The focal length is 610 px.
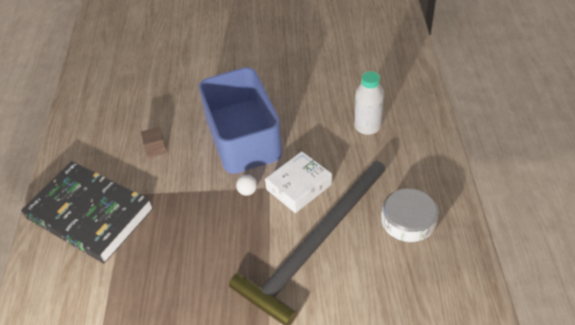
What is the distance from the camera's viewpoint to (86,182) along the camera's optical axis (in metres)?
1.06

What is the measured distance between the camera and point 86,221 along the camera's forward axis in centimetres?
100.4

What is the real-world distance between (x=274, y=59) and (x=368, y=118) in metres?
0.29

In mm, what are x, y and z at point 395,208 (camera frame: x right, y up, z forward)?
(168, -72, 974)

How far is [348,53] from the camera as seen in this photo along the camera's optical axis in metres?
1.28

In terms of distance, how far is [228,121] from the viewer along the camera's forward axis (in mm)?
1169

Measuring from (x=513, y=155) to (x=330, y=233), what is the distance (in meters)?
1.42

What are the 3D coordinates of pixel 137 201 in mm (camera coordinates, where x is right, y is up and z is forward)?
(-254, -66, 1025)

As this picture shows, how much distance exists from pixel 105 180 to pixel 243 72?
0.32 meters

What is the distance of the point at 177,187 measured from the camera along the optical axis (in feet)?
3.52

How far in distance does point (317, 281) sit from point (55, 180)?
50.0 centimetres

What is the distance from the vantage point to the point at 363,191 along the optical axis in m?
1.02

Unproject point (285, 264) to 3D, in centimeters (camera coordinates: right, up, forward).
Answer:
(-0.4, -15.6, 92.8)

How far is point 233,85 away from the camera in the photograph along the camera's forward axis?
1.16 meters

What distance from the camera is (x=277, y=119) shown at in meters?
1.05

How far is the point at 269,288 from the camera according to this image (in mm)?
902
